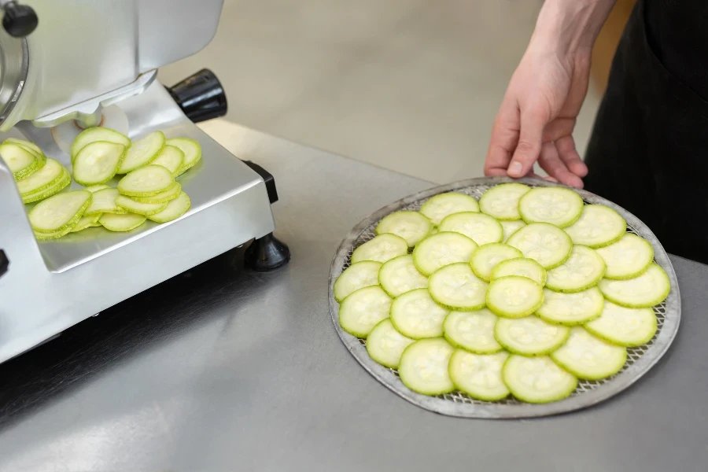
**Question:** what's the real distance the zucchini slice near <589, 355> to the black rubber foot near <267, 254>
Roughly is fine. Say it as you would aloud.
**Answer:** three hundred thirty-eight millimetres

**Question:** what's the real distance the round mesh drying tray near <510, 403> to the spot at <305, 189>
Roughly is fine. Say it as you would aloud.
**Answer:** four hundred three millimetres

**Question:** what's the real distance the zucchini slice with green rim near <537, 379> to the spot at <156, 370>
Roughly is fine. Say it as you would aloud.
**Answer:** three hundred forty-three millimetres

